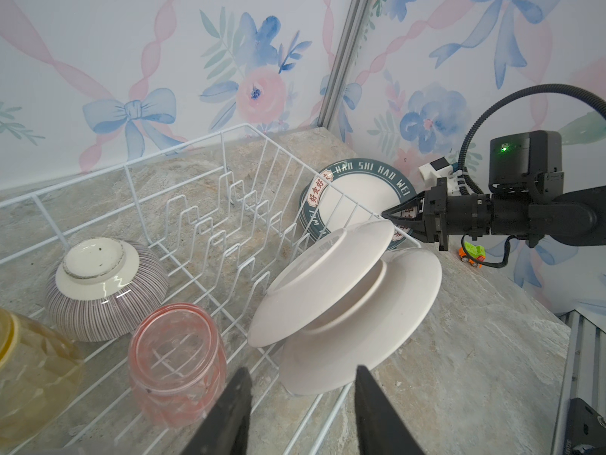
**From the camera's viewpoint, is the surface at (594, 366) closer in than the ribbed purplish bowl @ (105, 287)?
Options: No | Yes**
No

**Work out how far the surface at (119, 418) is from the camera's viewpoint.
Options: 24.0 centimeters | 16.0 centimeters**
24.0 centimeters

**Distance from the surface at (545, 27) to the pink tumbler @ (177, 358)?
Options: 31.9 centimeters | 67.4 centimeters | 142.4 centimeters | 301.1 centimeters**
67.4 centimeters

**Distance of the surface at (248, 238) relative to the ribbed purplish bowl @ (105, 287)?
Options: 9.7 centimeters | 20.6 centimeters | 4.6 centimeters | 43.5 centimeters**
20.6 centimeters

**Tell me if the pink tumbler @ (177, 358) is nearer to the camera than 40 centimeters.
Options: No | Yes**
Yes

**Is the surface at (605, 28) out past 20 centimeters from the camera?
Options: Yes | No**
Yes

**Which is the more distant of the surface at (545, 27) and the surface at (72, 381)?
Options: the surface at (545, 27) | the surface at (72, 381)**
the surface at (545, 27)

